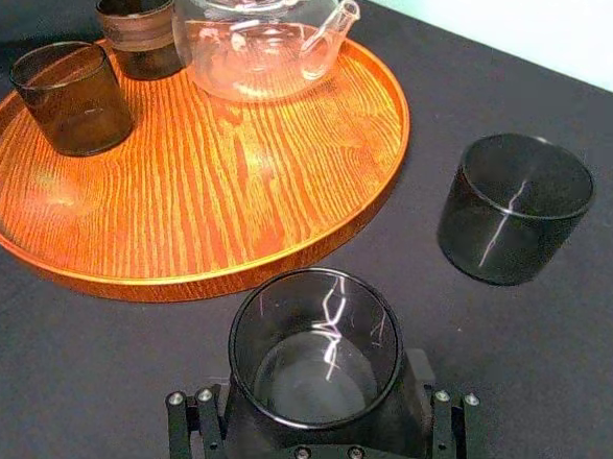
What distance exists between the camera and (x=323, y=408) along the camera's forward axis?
18.4 cm

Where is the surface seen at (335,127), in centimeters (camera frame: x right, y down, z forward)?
(2.3, -8.0, 32.7)

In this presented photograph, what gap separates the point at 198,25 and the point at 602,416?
1.161ft

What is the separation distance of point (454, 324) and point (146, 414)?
16.2cm

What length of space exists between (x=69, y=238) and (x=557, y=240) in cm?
28.4

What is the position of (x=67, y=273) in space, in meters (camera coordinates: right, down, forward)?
(-0.131, 0.024, 0.223)

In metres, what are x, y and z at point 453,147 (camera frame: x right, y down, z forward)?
(0.112, -0.062, 0.314)

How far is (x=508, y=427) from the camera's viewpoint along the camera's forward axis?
185 mm

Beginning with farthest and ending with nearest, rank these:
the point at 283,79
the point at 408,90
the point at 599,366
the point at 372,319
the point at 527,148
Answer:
the point at 408,90 > the point at 283,79 > the point at 527,148 > the point at 599,366 > the point at 372,319

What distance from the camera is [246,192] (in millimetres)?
284

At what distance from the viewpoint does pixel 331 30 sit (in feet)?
0.982

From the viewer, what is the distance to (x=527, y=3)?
38.4 cm

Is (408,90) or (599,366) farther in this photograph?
(408,90)

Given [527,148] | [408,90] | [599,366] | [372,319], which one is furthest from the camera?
[408,90]

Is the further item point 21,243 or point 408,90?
point 408,90

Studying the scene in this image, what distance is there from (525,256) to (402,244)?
0.069 meters

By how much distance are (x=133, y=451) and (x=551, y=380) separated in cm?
20.1

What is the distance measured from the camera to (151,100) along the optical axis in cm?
36.1

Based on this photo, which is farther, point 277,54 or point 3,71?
point 3,71

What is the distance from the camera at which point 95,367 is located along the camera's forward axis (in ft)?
0.683

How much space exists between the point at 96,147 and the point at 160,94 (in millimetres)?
86

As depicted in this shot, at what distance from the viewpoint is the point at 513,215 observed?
0.650 ft

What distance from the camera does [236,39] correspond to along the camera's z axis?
0.311 metres
